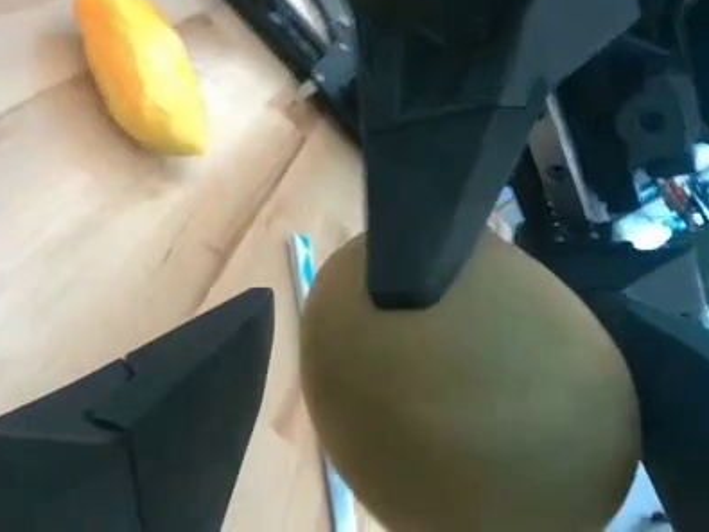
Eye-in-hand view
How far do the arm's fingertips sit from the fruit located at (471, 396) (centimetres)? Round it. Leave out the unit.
3
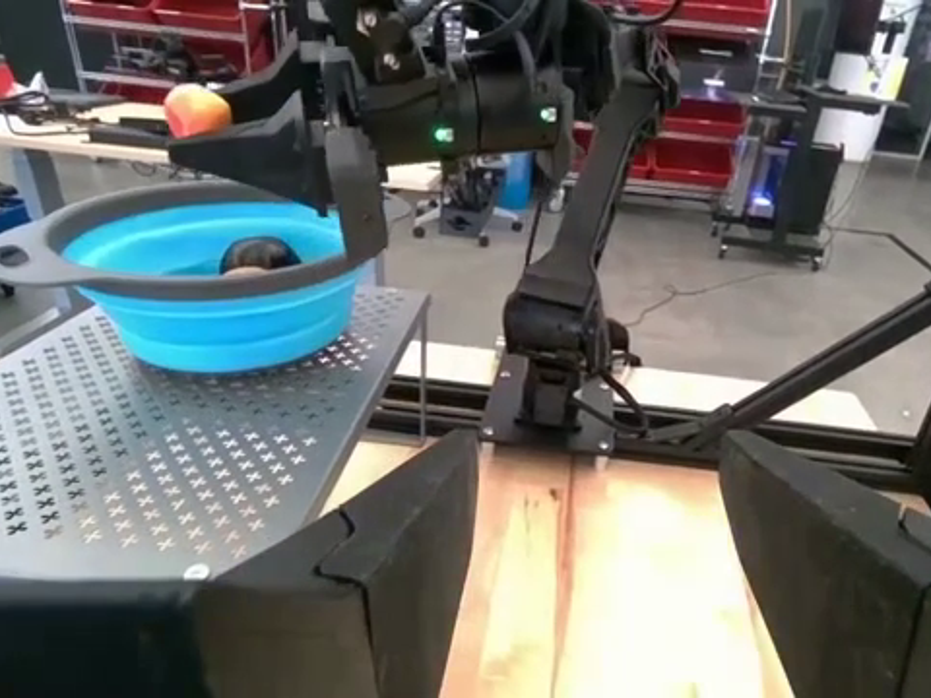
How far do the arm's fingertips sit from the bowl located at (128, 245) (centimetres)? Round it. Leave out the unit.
43
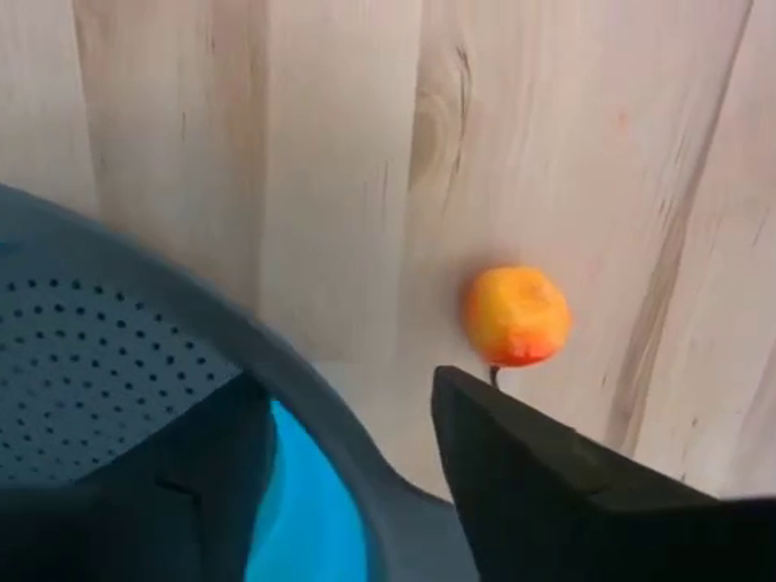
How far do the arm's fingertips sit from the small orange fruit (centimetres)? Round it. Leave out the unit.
7
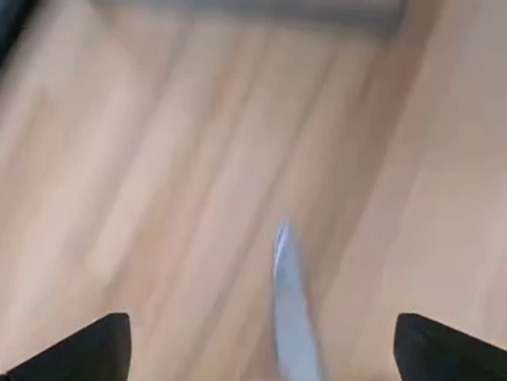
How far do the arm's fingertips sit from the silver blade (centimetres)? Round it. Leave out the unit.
14
